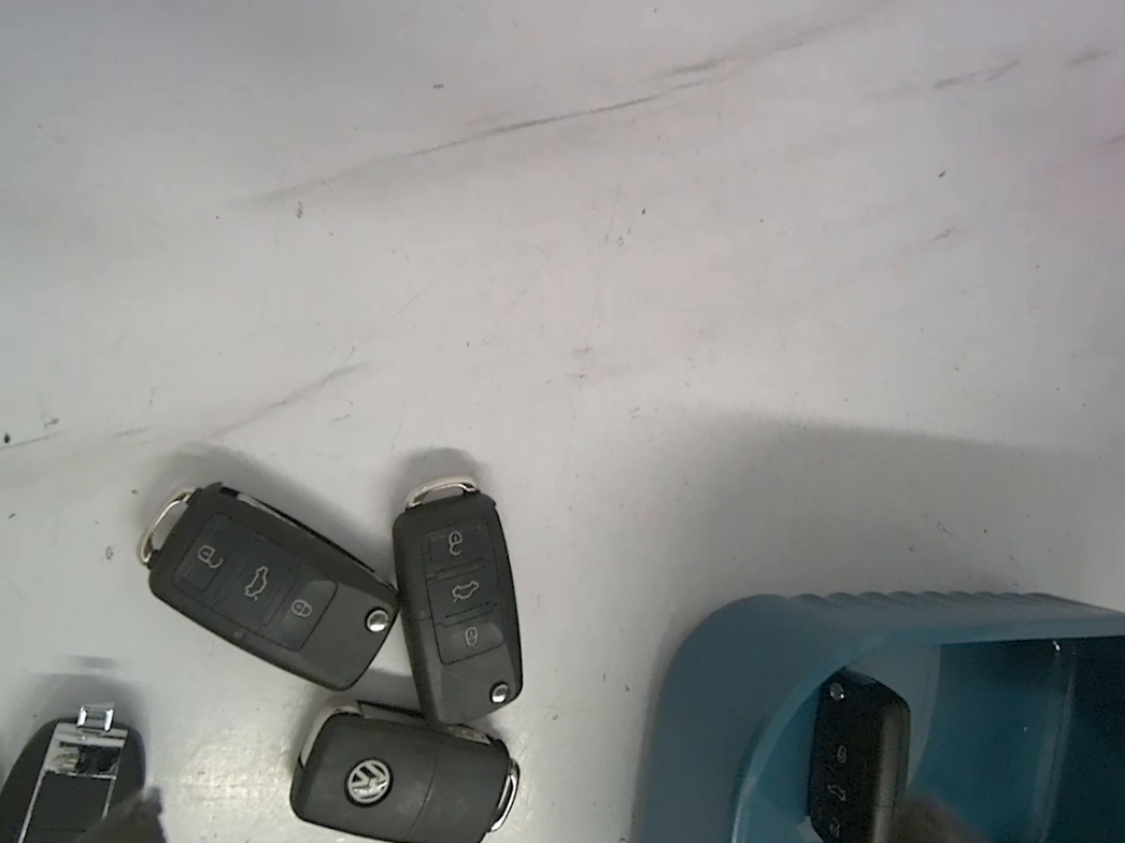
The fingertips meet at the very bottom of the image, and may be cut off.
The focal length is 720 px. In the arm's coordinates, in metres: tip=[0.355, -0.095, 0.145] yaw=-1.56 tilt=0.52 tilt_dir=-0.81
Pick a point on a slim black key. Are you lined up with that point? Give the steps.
Slim black key: pixel (250, 574)
Spot straight below the gripper: (339, 562)
Gap right in the picture: about -0.024 m
Gap up in the picture: about -0.001 m
Picture right, in the arm's axes = (cos(yaw), sin(yaw)) = (cos(-1.56), sin(-1.56)) = (0.011, -1.000)
Picture up, in the arm's axes = (-sin(yaw), cos(yaw)) = (1.000, 0.011)
Move = gap right * picture right + gap up * picture up = -0.024 * (0.011, -1.000) + (-0.001) * (1.000, 0.011) = (-0.001, 0.024) m
Target = tip + move = (0.355, -0.095) + (-0.001, 0.024) = (0.354, -0.071) m
Distance to move = sqrt((-0.001)^2 + 0.024^2) = 0.024 m
Lined up (within 0.02 m)? 0.024 >= 0.02, so no
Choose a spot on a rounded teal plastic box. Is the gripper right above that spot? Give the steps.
Rounded teal plastic box: pixel (1081, 714)
Spot straight below the gripper: (339, 562)
Gap right in the picture: about 0.320 m
Gap up in the picture: about -0.101 m
Picture right, in the arm's axes = (cos(yaw), sin(yaw)) = (cos(-1.56), sin(-1.56)) = (0.011, -1.000)
Picture up, in the arm's axes = (-sin(yaw), cos(yaw)) = (1.000, 0.011)
Move = gap right * picture right + gap up * picture up = 0.320 * (0.011, -1.000) + (-0.101) * (1.000, 0.011) = (-0.097, -0.321) m
Target = tip + move = (0.355, -0.095) + (-0.097, -0.321) = (0.258, -0.416) m
Distance to move = sqrt((-0.097)^2 + (-0.321)^2) = 0.335 m
Lined up (within 0.02 m)? 0.335 >= 0.02, so no
